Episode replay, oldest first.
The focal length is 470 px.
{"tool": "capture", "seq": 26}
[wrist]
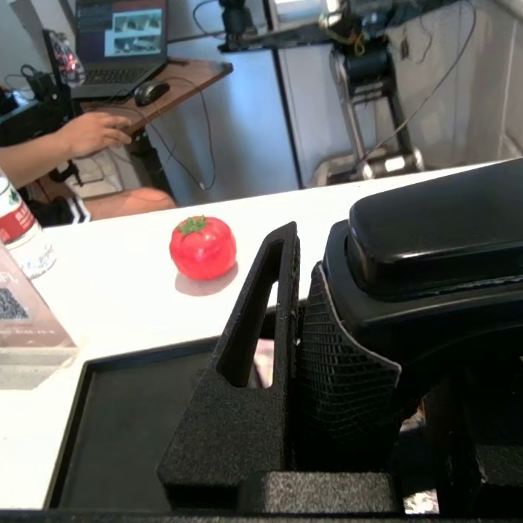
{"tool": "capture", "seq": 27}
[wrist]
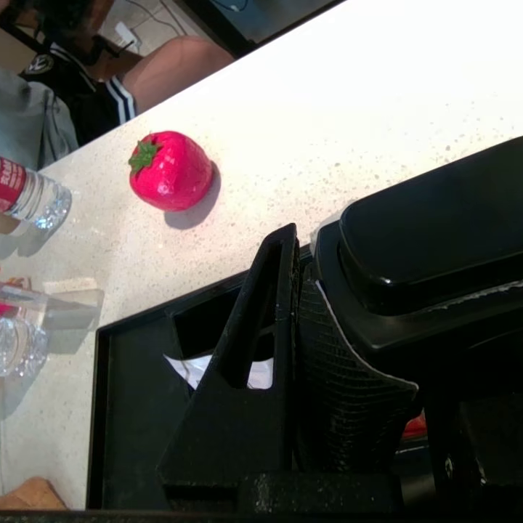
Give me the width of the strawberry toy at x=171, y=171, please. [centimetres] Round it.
8
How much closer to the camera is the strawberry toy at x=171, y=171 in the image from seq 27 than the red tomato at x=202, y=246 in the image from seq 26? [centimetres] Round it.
10
